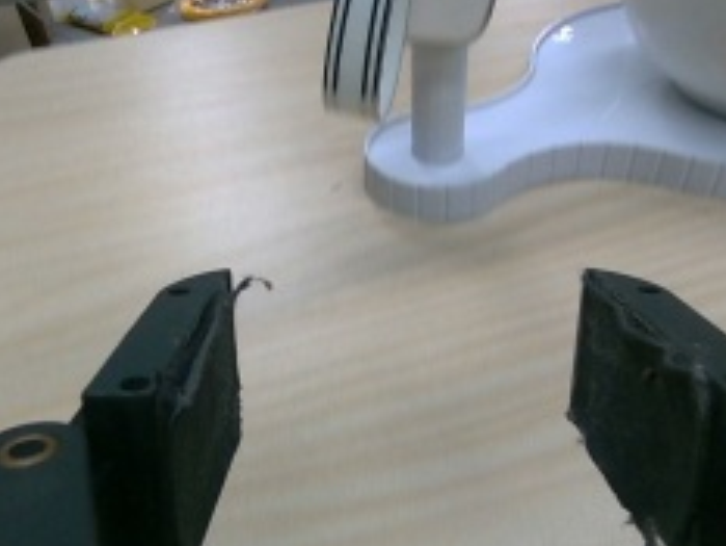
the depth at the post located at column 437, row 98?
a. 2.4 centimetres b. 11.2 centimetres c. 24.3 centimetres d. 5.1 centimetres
c.
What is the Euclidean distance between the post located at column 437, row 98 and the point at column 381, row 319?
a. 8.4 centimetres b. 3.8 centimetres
a.
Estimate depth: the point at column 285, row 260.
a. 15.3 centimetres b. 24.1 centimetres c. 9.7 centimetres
b.
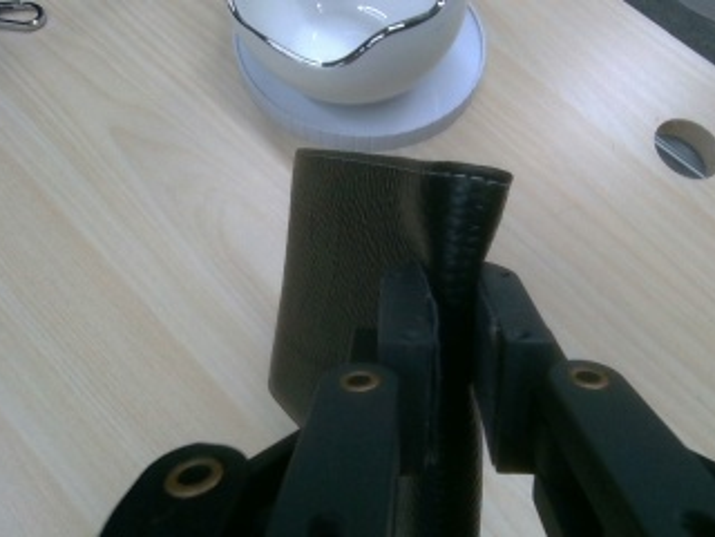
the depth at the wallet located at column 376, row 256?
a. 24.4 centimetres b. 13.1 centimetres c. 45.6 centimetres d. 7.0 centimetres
b.
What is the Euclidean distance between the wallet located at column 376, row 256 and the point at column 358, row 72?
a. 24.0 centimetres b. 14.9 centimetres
b.
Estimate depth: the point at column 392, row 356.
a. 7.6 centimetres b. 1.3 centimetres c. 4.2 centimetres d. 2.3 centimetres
a.
